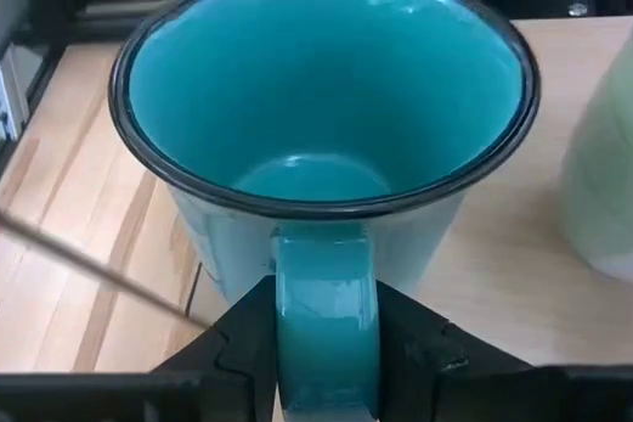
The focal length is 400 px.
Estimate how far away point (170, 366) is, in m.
0.06
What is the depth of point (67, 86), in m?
0.35
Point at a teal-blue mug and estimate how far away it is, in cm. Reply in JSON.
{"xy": [317, 114], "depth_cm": 16.5}
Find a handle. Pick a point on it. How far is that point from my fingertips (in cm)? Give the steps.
Where the fingertips would meet: at (315, 288), depth ≈ 10.9 cm
Handle: at (326, 279), depth ≈ 8.3 cm
Forward = object depth - fingertip depth = 8.3 - 10.9 = -2.6 cm
Right of the fingertips ≈ 0.0 cm
Down from the fingertips ≈ -0.6 cm
Straight-line distance = sqrt(forward^2 + right^2 + down^2) = sqrt((-2.6)^2 + 0.0^2 + (-0.6)^2) = 2.7 cm
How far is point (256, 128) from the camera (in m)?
0.17
